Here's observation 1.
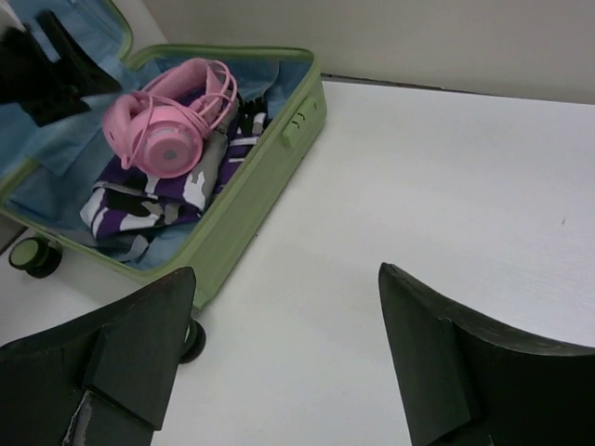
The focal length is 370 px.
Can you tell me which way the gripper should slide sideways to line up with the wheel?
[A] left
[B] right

[A] left

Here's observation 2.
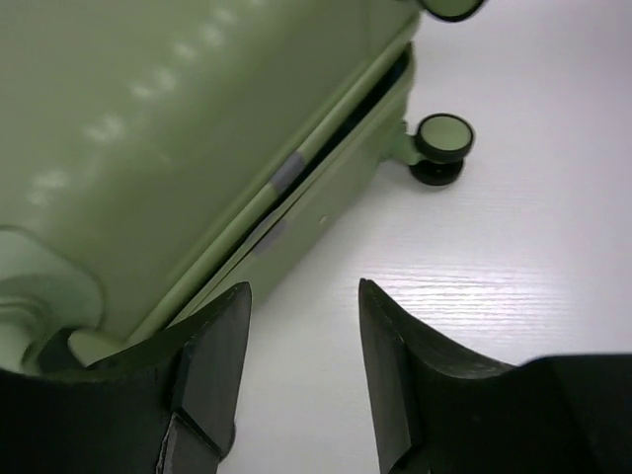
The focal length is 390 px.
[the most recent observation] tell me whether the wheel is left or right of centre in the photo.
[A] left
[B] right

[B] right

